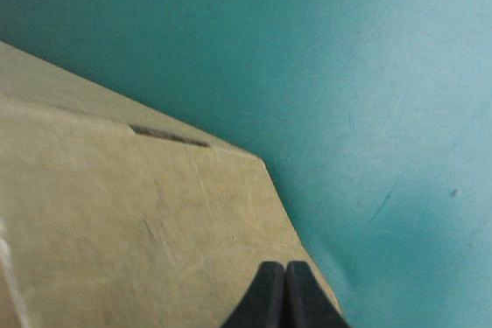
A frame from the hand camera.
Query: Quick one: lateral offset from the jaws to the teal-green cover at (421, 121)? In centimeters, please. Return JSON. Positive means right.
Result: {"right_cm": 8.5}
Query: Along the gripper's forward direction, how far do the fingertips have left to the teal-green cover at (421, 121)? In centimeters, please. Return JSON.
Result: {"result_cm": 15.9}
